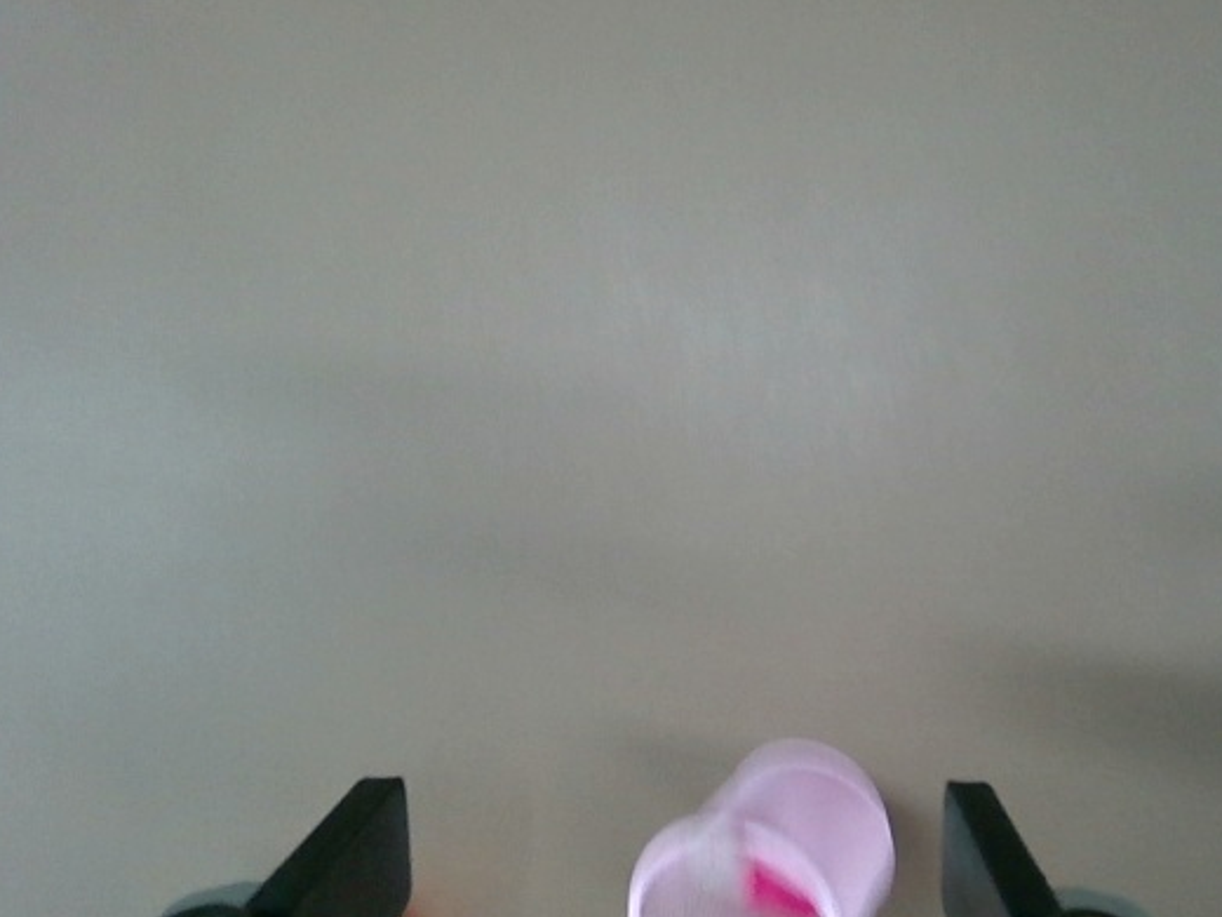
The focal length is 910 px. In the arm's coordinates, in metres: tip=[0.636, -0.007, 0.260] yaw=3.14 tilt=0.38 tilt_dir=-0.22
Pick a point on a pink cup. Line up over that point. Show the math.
Pink cup: at (755, 897)
Where the gripper would land: (924, 628)
Error right in the picture: about -0.074 m
Error up in the picture: about -0.121 m
Picture right, in the arm's axes = (cos(yaw), sin(yaw)) = (cos(3.14), sin(3.14)) = (-1.000, 0.002)
Picture up, in the arm's axes = (-sin(yaw), cos(yaw)) = (-0.002, -1.000)
Move = error right * picture right + error up * picture up = -0.074 * (-1.000, 0.002) + (-0.121) * (-0.002, -1.000) = (0.074, 0.121) m
New position = tip + move = (0.636, -0.007) + (0.074, 0.121) = (0.710, 0.114) m
Distance to move = sqrt(0.074^2 + 0.121^2) = 0.142 m
Already lined up (within 0.02 m)? 0.142 >= 0.02, so no
